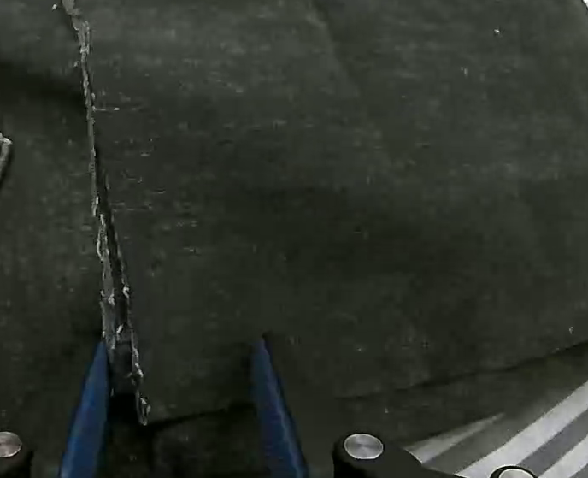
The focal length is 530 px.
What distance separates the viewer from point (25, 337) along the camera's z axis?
94mm

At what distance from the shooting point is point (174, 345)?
4.07 inches

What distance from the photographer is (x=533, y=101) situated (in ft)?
0.567

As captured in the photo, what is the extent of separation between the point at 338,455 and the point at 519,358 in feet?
0.266

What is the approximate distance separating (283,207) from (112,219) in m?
0.038

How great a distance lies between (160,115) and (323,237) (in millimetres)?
47

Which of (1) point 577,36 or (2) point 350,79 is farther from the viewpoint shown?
(1) point 577,36

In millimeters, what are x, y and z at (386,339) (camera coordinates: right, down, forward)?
(22, 23, 121)

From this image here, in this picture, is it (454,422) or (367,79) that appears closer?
(454,422)

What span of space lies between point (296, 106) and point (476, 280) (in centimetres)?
6.6

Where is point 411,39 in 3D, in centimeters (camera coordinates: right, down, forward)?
(4.0, -6.3, 16.0)

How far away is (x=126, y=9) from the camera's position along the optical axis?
12.7 centimetres

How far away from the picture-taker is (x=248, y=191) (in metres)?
0.118

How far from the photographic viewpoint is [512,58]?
178mm

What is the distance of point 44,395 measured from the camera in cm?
8.0

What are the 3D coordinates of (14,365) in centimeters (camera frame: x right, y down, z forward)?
(-5.4, 2.6, 9.2)

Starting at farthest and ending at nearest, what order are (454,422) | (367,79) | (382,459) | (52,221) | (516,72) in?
1. (516,72)
2. (367,79)
3. (454,422)
4. (52,221)
5. (382,459)

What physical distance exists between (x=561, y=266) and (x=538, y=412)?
44 millimetres

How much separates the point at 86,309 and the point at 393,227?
7.5 centimetres

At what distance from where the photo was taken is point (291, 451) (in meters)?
0.078

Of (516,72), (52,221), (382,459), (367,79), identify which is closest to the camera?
(382,459)

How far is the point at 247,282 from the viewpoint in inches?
4.43

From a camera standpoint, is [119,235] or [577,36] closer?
[119,235]
